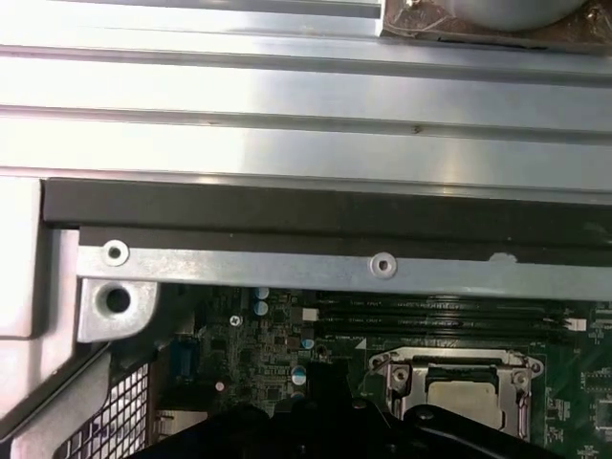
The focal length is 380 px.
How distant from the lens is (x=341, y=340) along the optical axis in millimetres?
218

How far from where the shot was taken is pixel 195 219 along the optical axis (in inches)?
2.73

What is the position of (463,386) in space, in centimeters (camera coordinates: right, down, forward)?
(8.9, 8.6, 21.1)

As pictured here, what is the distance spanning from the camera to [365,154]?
0.251 metres

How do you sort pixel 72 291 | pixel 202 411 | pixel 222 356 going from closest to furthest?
1. pixel 72 291
2. pixel 202 411
3. pixel 222 356

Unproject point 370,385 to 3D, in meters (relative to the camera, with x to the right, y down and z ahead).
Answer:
(0.038, 0.087, 0.217)

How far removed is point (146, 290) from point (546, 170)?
26.9cm

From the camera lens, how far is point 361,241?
0.234ft

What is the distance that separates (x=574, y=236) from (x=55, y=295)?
9.9 centimetres

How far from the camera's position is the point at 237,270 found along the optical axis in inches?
2.78

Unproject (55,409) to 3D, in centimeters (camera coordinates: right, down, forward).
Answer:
(-5.5, 3.9, 8.3)

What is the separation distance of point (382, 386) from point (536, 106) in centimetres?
21.0

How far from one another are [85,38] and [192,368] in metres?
0.221

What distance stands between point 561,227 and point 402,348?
6.36 inches

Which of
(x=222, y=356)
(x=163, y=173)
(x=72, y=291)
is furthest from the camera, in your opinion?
(x=163, y=173)

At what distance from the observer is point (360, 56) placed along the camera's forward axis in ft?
0.825

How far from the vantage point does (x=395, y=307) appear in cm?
21.8

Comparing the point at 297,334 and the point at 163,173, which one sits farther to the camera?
the point at 163,173

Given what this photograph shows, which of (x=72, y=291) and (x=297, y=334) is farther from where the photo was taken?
(x=297, y=334)

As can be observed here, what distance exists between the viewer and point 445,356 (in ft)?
0.711

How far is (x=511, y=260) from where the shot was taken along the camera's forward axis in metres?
0.072

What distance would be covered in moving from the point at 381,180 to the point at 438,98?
68 millimetres

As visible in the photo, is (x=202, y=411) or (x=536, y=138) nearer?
(x=202, y=411)
